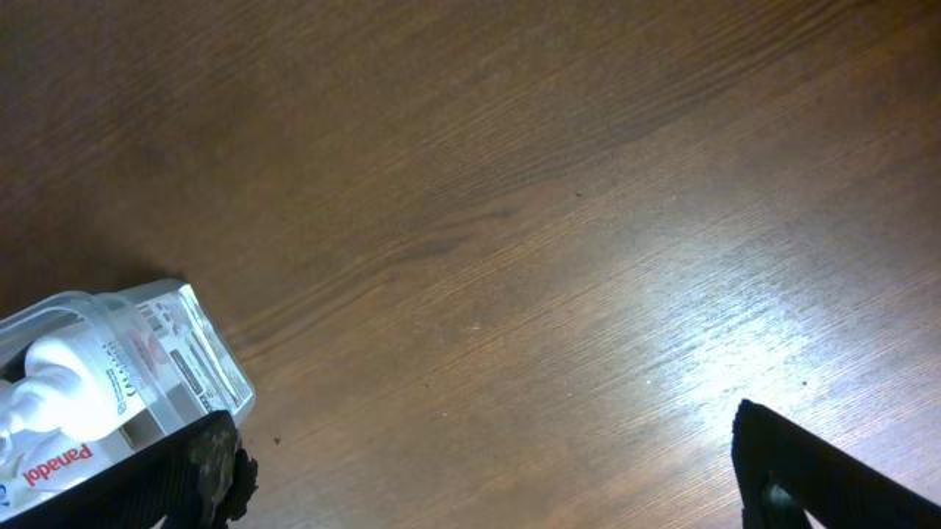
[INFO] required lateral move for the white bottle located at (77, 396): left
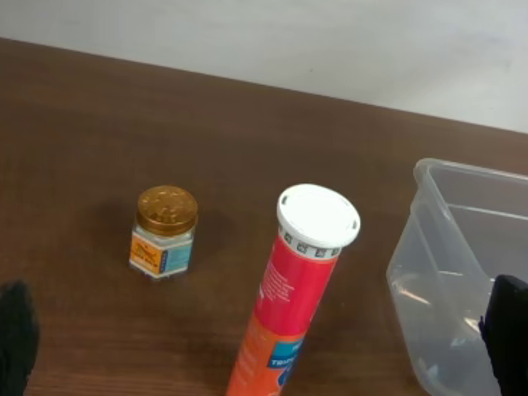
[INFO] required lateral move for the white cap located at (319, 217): right
